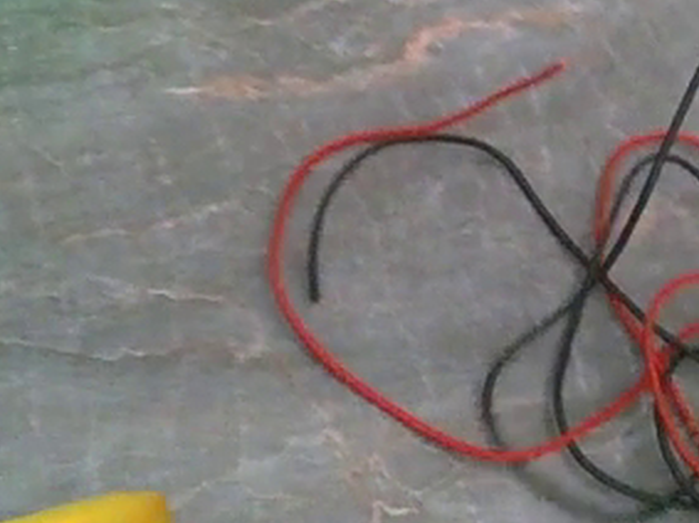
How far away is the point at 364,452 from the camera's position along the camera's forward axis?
327 mm

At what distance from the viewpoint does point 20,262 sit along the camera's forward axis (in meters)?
0.33

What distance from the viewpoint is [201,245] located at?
1.130ft

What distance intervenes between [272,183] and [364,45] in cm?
7.3

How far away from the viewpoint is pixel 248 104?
0.37 metres

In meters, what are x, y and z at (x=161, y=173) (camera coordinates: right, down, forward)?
(-0.065, -0.031, 0.352)

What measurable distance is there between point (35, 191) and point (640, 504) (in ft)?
0.77

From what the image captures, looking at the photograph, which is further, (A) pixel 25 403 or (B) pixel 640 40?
(B) pixel 640 40

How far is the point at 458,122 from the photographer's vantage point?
38.1cm

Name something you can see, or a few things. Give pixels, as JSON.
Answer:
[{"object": "cables", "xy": [645, 351]}]

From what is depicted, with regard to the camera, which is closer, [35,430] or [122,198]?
[35,430]

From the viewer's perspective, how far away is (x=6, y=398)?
0.32 m

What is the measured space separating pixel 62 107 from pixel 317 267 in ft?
0.35

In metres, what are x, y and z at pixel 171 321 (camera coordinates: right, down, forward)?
(-0.057, 0.019, 0.332)

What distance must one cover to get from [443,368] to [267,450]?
6.6 centimetres

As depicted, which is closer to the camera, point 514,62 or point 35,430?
point 35,430

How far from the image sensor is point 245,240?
34.8 centimetres

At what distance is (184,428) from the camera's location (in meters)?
0.32
